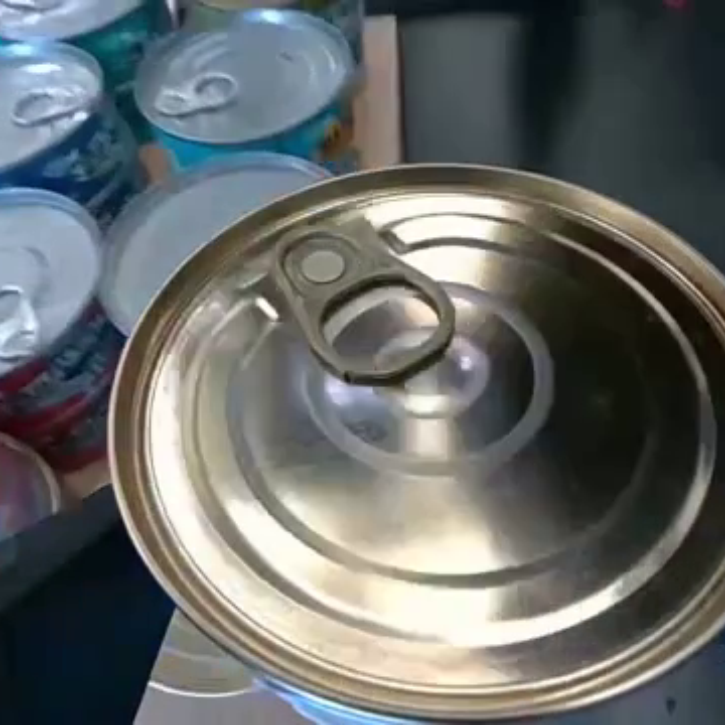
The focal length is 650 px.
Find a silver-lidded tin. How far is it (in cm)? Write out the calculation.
Position in the image: (186, 210)
Endpoints: (101, 290), (274, 155)
Apparent span = sqrt((274 - 101)^2 + (290 - 155)^2) = 219 px
True span ≈ 7.4 cm
Depth = focal length * true span / apparent span = 650 * 7.4 / 219 = 22.0 cm
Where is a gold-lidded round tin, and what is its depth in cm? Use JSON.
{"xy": [456, 490], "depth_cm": 8.2}
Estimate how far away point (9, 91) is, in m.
0.254
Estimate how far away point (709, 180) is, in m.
0.478
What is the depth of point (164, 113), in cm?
24.5
